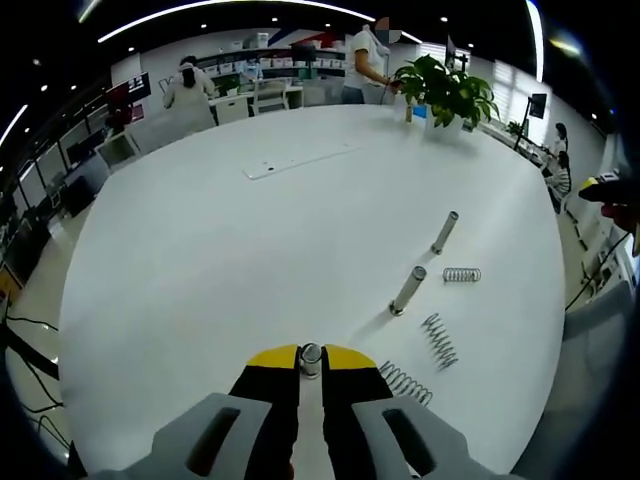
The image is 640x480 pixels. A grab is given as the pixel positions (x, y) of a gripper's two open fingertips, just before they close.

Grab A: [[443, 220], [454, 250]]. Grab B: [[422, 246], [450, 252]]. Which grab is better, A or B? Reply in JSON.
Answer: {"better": "A", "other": "misses"}

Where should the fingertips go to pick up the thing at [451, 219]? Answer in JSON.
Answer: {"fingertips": [[428, 225], [460, 242]]}

